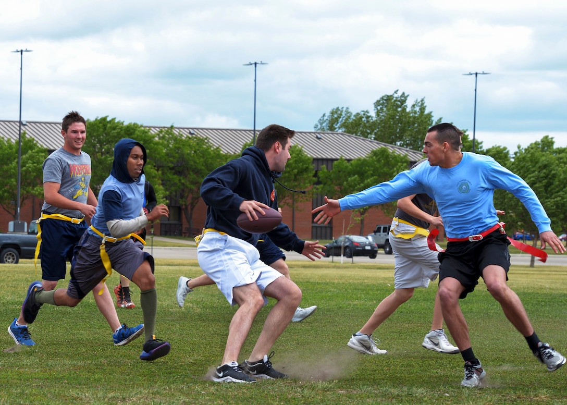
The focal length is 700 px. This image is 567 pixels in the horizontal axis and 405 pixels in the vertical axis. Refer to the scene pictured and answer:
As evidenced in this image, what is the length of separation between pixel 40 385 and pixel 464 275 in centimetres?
334

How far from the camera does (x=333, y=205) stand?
6.10 m

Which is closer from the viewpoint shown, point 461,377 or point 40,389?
point 40,389

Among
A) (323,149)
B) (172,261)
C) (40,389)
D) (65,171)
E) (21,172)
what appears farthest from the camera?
(323,149)

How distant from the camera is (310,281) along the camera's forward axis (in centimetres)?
1645

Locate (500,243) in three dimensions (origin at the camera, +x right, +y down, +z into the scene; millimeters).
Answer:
(1772, 336, 5746)

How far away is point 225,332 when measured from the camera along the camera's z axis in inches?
318

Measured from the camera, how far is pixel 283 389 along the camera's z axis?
500 centimetres

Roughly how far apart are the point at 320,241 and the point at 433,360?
58.1m

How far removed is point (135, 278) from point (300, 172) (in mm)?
52950

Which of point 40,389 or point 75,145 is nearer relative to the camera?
point 40,389

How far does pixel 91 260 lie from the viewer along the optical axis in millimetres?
6266

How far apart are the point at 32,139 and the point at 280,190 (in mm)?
19999

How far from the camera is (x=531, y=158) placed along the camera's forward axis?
1571 inches

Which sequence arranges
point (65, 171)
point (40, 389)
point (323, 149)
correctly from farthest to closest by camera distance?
point (323, 149), point (65, 171), point (40, 389)

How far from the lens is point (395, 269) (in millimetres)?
7641

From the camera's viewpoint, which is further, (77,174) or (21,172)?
(21,172)

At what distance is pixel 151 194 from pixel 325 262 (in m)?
25.5

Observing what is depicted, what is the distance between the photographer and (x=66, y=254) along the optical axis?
7062 millimetres

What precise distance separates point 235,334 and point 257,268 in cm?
63

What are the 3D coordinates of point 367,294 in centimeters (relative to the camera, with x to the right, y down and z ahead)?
(154, 170, 1300)

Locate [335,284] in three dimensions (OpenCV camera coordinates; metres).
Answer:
(1.14, 1.79, 15.31)

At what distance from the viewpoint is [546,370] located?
6.06 meters
